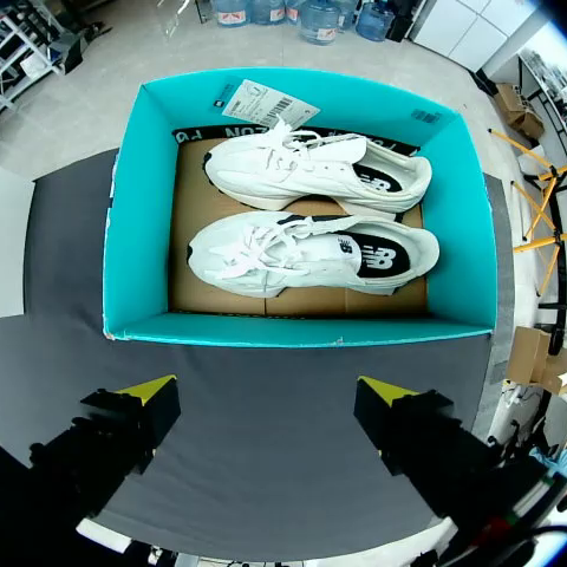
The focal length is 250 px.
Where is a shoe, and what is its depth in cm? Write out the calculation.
Pixel: (254, 254)
Edge pixels: (313, 216), (313, 285)
Apparent span = 285 - 216 = 69 px
True span ≈ 7.1 cm
Depth = focal length · true span / apparent span = 250 · 7.1 / 69 = 25.7 cm
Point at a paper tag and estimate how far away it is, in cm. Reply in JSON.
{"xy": [256, 103], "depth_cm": 24.5}
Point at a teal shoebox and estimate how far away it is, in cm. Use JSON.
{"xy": [357, 105], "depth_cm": 23.3}
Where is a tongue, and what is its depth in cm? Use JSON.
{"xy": [349, 150], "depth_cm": 21.7}
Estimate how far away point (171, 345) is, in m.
0.34
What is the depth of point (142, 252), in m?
0.25
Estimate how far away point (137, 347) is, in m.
0.34
